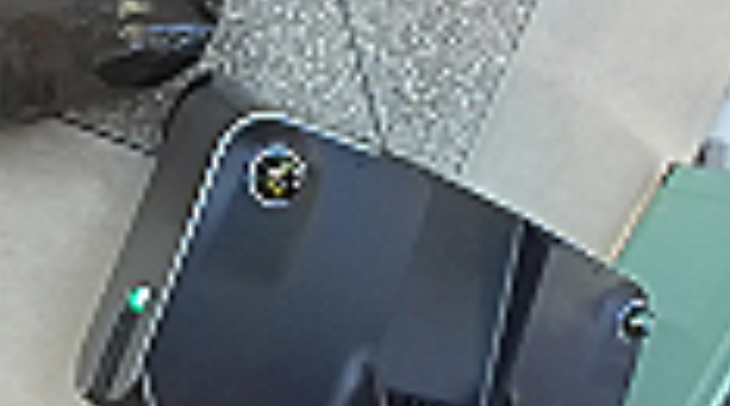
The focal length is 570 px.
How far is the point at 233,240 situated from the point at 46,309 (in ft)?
1.165

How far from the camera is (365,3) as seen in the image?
79.9 cm

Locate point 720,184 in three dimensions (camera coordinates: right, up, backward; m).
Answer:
(0.626, 0.033, -1.040)

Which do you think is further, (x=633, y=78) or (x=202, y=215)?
(x=633, y=78)

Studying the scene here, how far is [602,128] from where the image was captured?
106.4 centimetres

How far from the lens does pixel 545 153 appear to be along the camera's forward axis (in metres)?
1.008

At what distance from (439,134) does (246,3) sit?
35.4 centimetres

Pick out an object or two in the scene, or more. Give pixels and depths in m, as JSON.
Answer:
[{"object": "trash bag", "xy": [40, 15], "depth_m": 0.471}]

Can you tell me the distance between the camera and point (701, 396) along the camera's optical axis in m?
0.900

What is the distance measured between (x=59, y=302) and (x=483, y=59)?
0.708m

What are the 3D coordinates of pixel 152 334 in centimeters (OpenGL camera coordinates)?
(-17.4, -10.8, -45.4)

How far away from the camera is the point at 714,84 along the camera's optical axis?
3.948 ft

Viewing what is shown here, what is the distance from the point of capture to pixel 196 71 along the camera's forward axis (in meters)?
0.698

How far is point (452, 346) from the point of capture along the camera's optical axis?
660 mm

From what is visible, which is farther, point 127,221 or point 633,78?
point 633,78

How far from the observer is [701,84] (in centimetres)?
118.2

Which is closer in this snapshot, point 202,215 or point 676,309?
point 202,215

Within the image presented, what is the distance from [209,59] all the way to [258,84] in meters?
0.073
